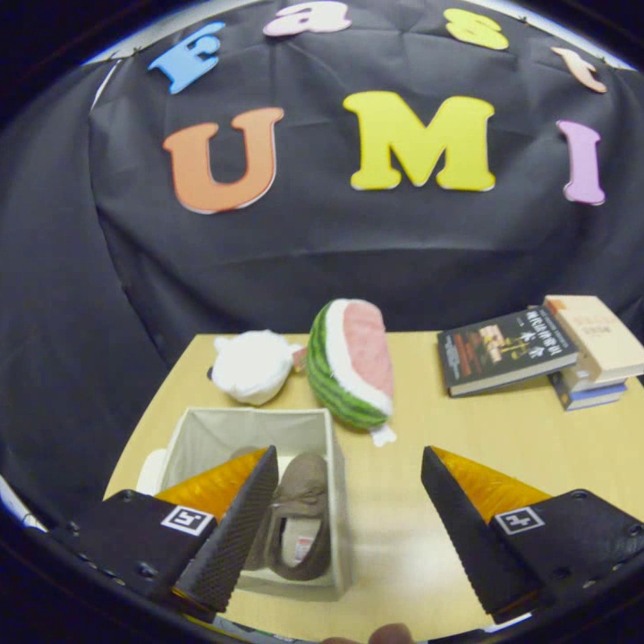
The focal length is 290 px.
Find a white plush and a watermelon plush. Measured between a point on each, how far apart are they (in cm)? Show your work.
White plush: at (255, 354), depth ≈ 49.8 cm
Watermelon plush: at (346, 360), depth ≈ 43.9 cm
Offset across the image ≈ 17.0 cm
Depth offset = 49.8 - 43.9 = 5.9 cm
Total distance = √(offset across the image² + depth offset²) = √(17.0² + 5.9²) = 18.0 cm
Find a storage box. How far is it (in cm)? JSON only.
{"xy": [215, 432], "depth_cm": 33.6}
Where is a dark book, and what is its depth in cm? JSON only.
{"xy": [505, 350], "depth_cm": 50.0}
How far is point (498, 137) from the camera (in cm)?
50.2
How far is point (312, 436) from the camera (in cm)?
34.3
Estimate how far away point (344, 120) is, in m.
0.510
